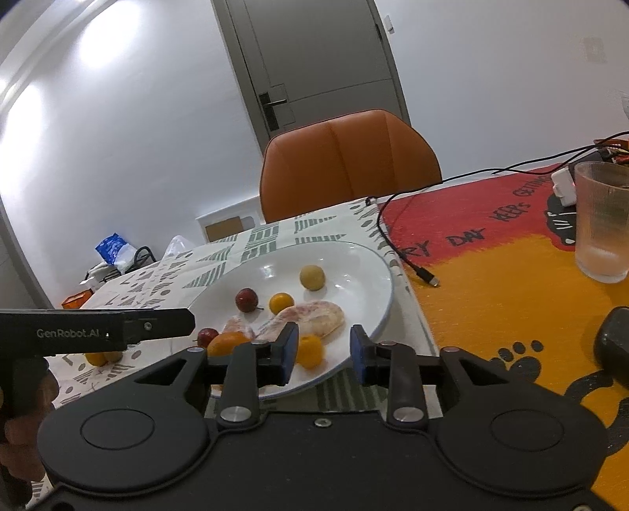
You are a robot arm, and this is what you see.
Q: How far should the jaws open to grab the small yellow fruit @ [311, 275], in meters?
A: 0.027 meters
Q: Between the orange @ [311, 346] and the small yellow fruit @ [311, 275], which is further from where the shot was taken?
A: The small yellow fruit
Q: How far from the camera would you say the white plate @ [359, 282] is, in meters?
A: 0.275 meters
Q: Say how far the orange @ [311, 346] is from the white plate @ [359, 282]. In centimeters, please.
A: 8.7 centimeters
